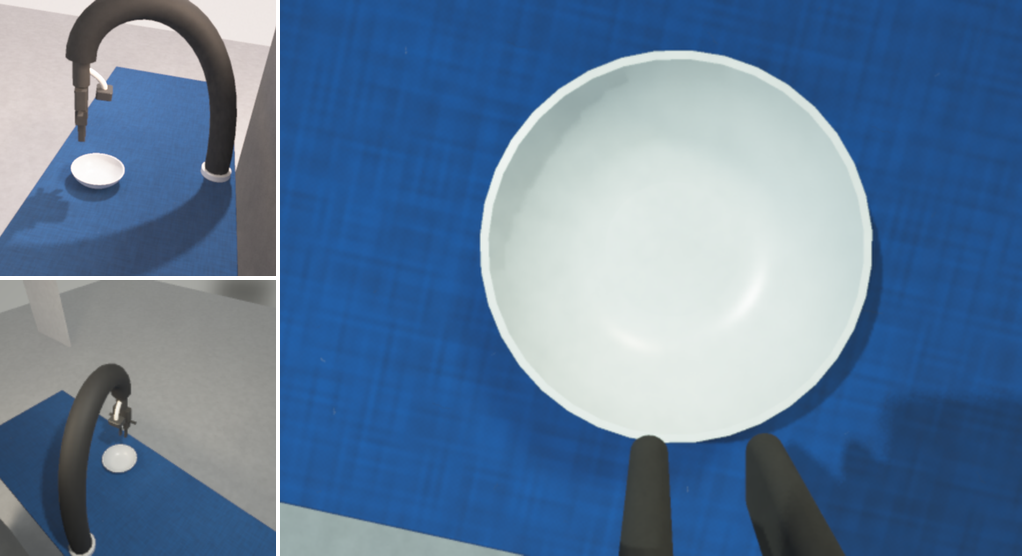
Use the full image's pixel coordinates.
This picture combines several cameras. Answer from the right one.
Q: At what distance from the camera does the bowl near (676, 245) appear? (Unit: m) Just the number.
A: 0.252
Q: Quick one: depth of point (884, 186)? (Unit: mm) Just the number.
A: 255
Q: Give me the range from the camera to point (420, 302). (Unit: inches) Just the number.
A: 10.1
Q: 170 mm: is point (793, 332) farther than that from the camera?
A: Yes.
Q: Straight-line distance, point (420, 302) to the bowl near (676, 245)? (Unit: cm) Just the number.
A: 11.9
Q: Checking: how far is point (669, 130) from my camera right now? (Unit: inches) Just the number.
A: 9.5
